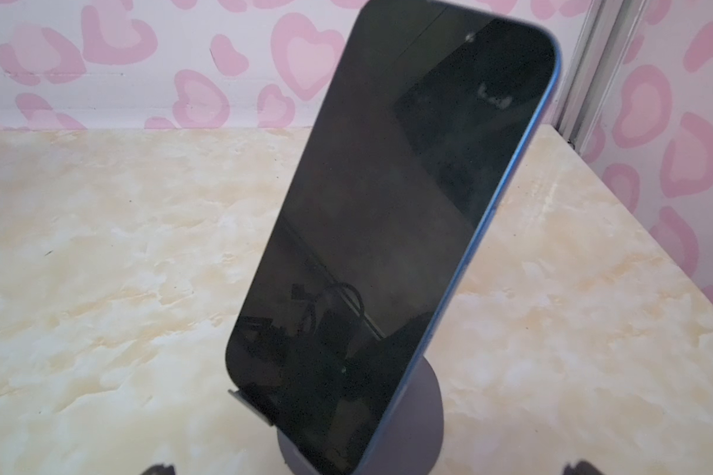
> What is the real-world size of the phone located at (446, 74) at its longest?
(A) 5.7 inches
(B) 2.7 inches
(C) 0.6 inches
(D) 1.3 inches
(A) 5.7 inches
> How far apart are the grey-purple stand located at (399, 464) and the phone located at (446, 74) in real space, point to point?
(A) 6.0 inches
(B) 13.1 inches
(A) 6.0 inches
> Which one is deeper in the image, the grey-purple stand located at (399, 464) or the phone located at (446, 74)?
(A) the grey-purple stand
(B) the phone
(A) the grey-purple stand
